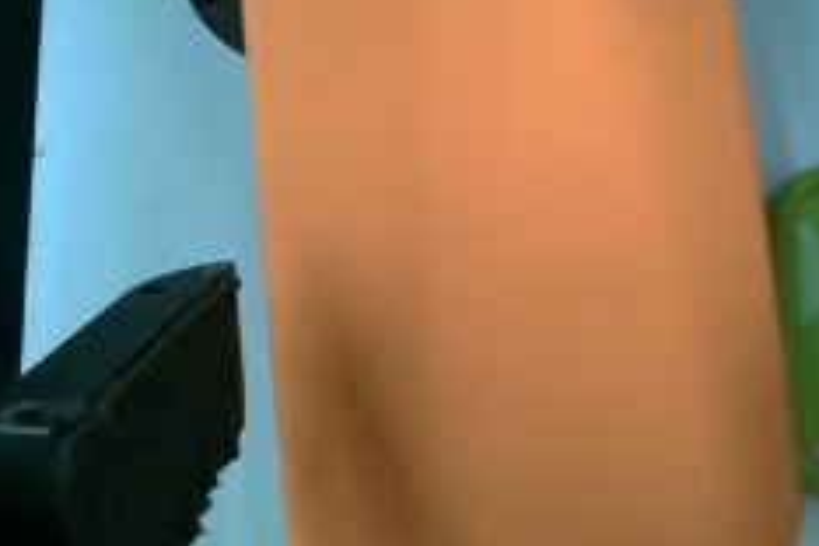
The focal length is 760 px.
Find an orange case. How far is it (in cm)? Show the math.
Position in the image: (537, 425)
Opposite edges: (262, 235), (757, 188)
Span in the image = √((757 − 262)² + (235 − 188)²) = 497 px
Actual span ≈ 7.4 cm
Depth = focal length × actual span ÷ span in the image = 760 × 7.4 ÷ 497 = 11.3 cm
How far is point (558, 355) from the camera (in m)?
0.11
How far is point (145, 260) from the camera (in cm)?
19.3
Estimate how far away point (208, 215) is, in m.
0.19
